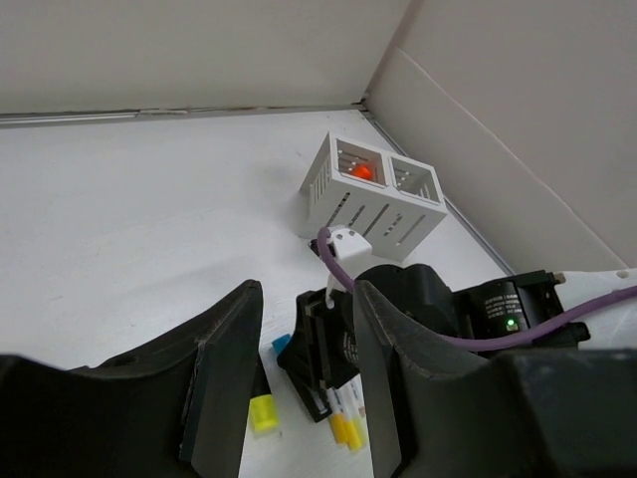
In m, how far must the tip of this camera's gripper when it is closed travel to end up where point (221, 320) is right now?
0.05

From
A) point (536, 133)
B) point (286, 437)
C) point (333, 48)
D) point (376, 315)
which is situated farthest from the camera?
point (333, 48)

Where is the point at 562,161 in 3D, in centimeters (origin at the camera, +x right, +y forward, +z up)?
(44.0, 70.3, 15.1)

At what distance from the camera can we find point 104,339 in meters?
0.41

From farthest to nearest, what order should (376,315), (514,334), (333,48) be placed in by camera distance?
(333,48)
(514,334)
(376,315)

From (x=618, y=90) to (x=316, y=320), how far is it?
62.9cm

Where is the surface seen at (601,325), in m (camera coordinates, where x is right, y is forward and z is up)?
(0.187, 0.257, -0.054)

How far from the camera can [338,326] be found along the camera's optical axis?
368 millimetres

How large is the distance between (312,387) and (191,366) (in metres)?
0.38

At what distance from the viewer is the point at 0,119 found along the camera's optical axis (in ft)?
1.71

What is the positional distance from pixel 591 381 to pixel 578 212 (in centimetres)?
81.2

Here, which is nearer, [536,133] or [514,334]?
[514,334]

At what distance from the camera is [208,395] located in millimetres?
79

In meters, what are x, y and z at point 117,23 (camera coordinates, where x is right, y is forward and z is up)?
(-0.282, 0.534, 0.307)

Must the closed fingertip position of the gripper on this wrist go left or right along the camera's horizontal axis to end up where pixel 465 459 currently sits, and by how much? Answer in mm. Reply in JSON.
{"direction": "right", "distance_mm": 23}

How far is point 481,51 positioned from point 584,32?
0.18 meters

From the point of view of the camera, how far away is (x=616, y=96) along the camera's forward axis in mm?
622

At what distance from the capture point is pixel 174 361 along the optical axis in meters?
0.07

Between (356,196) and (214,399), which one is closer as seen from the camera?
(214,399)

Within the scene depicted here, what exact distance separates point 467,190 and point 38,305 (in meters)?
0.79

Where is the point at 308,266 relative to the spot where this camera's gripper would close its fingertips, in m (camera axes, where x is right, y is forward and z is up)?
(-0.014, 0.428, -0.016)

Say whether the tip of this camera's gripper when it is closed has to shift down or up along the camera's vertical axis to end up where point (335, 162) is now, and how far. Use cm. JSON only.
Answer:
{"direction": "up", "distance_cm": 12.8}

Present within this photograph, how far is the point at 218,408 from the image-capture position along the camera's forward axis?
87mm

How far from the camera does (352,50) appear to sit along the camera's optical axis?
0.83 m

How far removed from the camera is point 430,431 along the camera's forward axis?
0.186 feet

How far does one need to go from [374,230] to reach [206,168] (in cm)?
28.2

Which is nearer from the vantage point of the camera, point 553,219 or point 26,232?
point 26,232
